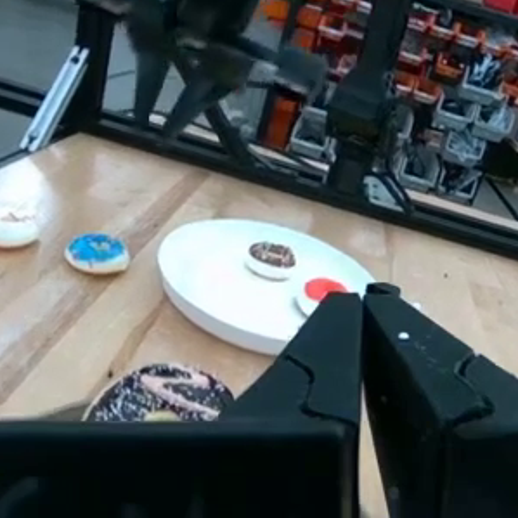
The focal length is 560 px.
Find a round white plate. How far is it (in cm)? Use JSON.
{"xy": [238, 304], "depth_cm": 43.4}
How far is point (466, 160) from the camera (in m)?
2.18
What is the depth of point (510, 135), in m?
2.15
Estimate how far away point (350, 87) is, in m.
0.68
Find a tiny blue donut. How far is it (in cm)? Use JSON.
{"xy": [99, 257], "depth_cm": 44.3}
